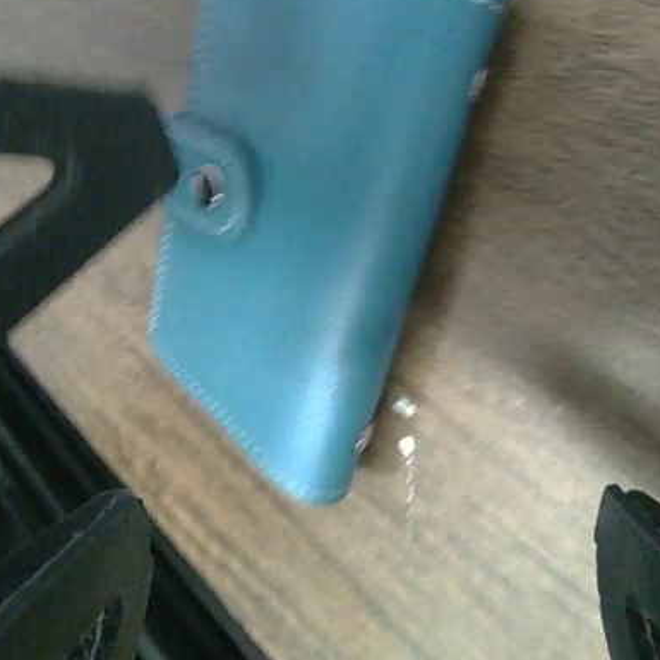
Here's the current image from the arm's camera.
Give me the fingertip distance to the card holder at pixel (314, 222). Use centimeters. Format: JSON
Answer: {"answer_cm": 5.8}
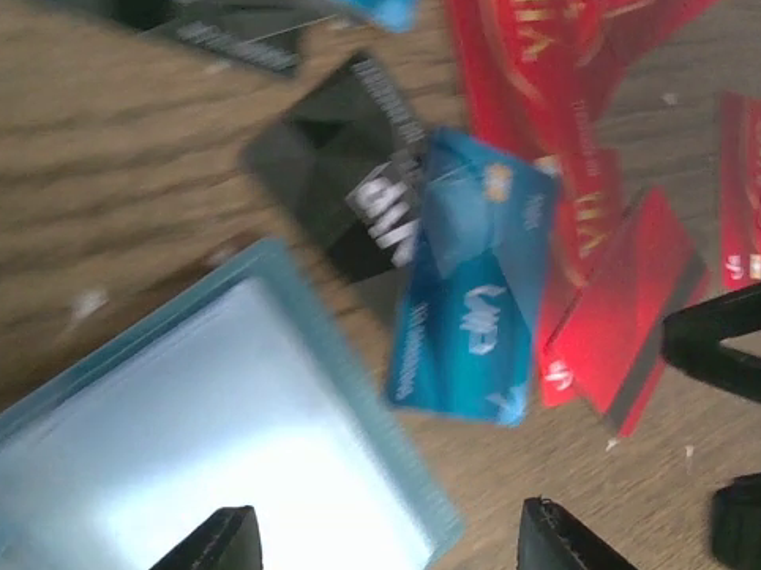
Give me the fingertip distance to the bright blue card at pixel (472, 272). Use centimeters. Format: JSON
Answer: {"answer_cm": 11.3}
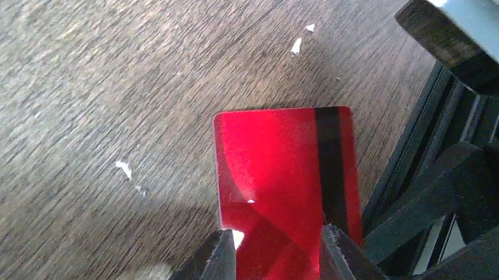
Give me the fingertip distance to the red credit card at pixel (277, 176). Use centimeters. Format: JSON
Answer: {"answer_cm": 2.3}
